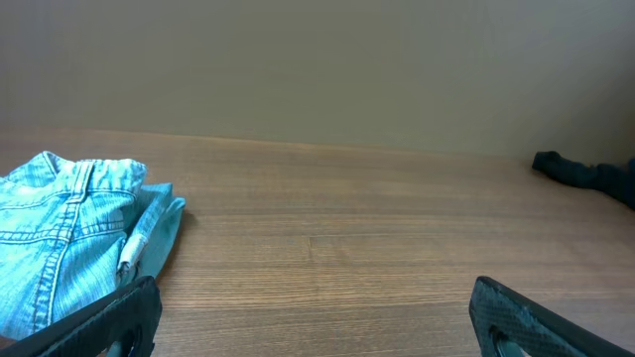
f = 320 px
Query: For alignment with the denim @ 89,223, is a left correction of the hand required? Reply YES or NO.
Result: YES
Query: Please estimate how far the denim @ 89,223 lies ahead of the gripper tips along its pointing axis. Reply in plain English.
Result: Depth-wise, along the approach, the denim @ 89,223 lies in front of the fingers by 0.142 m.
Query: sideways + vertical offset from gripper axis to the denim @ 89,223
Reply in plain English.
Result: The sideways and vertical offset from the gripper's axis to the denim @ 89,223 is 0.182 m to the left and 0.071 m down.
